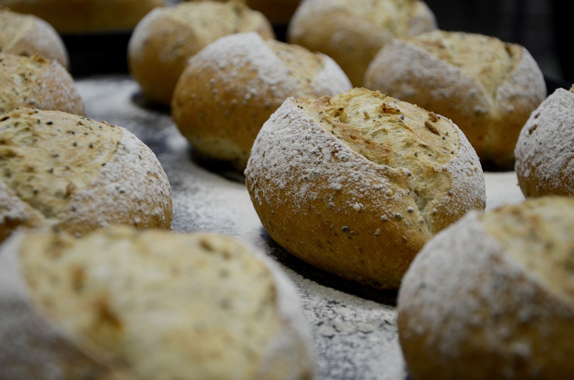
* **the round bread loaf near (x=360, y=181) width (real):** 10.9 cm
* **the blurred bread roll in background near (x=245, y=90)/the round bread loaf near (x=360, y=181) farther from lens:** the blurred bread roll in background
